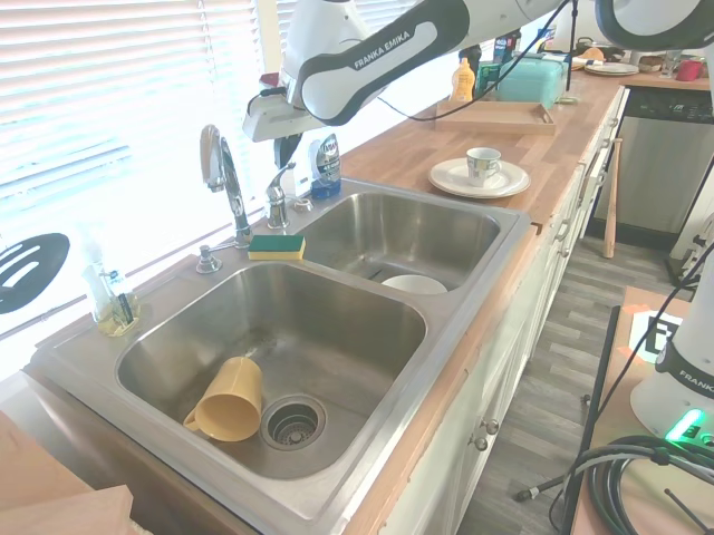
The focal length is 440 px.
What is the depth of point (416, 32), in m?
0.532
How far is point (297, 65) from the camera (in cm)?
69.9
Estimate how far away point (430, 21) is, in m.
0.523
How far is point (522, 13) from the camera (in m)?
0.521
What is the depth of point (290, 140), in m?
0.844
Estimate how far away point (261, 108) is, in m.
0.725
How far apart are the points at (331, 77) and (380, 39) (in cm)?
8.2
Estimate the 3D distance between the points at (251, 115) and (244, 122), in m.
0.024
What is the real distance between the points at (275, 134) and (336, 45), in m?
0.193
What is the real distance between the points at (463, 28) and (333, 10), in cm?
21.4
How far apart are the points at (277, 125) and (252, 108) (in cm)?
5.8
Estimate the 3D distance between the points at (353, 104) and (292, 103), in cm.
17.7
